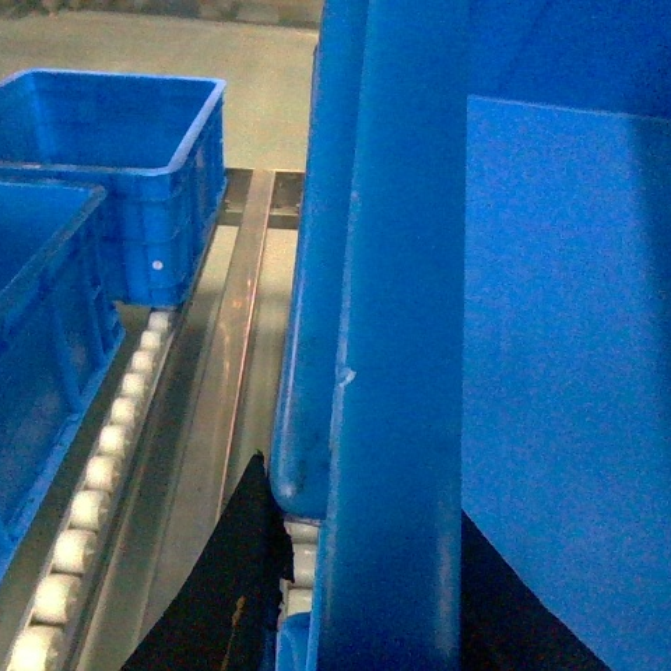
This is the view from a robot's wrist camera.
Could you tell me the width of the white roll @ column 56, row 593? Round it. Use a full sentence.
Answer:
The white roll @ column 56, row 593 has a width of 3 cm.
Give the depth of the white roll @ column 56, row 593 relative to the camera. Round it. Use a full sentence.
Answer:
The camera is separated from the white roll @ column 56, row 593 by 39 cm.
